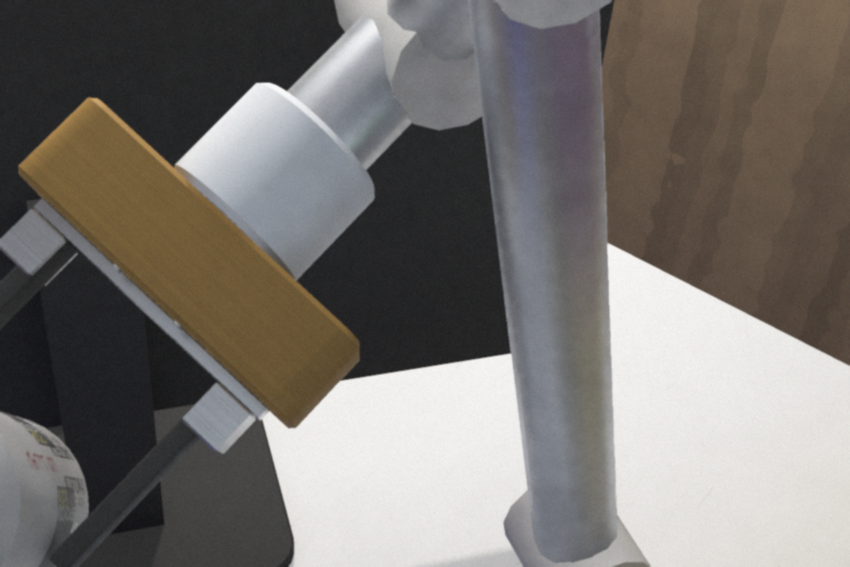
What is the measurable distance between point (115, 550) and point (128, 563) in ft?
0.047

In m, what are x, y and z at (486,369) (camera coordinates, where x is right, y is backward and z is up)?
(0.048, -1.054, -0.067)

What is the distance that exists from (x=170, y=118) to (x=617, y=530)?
339 millimetres

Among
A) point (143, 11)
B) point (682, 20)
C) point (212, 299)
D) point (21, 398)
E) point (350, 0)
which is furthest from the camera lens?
point (682, 20)

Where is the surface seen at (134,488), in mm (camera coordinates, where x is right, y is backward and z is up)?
(-117, -547, -83)

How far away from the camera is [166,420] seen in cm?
98.0

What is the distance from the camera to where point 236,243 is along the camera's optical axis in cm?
54.7

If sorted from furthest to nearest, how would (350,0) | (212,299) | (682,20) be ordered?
(682,20) > (350,0) > (212,299)

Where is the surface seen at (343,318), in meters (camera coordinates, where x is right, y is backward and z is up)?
(-0.052, -0.865, -0.022)

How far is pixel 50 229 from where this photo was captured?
1.835 feet

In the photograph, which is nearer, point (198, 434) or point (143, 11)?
point (198, 434)

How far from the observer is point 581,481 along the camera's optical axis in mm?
697

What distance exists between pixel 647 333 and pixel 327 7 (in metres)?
0.490

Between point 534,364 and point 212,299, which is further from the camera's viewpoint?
point 534,364

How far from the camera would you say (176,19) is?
2.250 ft

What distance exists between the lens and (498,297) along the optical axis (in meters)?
0.892

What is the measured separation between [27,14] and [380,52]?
0.200 m

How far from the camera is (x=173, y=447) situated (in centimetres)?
55.0

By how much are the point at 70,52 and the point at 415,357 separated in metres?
0.330

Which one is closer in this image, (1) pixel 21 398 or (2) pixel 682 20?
(1) pixel 21 398

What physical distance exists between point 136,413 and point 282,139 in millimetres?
336

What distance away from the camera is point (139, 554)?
0.893m

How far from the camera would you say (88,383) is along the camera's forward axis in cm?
80.3
